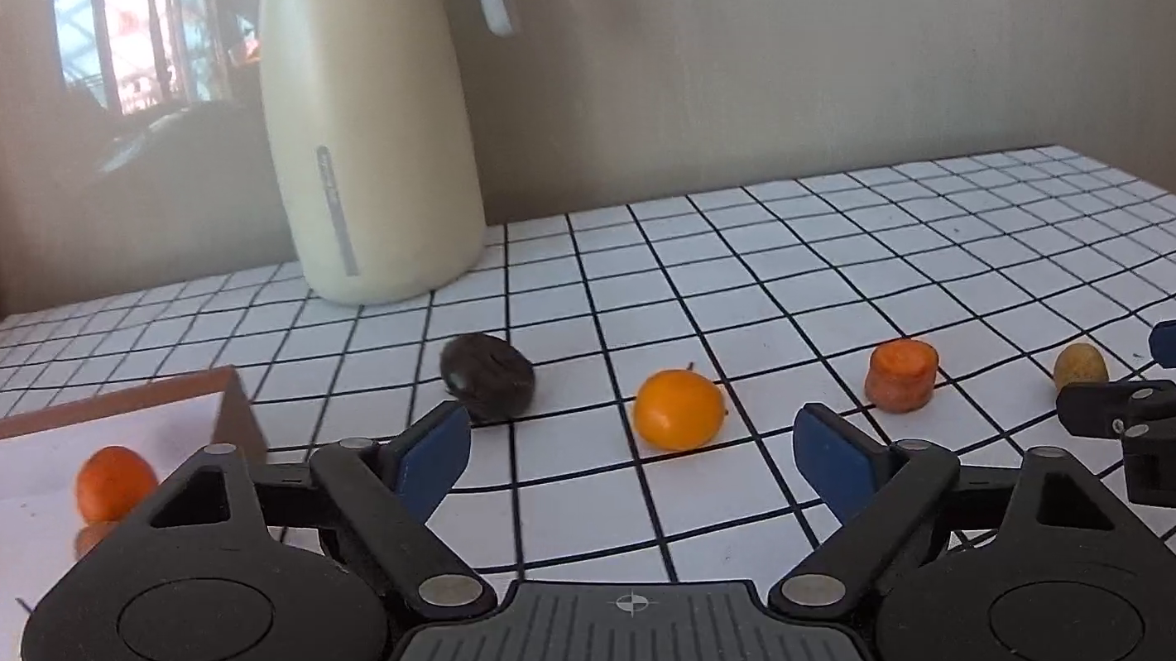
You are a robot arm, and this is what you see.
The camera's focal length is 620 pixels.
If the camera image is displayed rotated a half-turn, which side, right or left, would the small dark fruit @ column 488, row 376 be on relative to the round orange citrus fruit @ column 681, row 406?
right
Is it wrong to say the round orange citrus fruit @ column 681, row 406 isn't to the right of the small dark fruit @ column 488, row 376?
yes
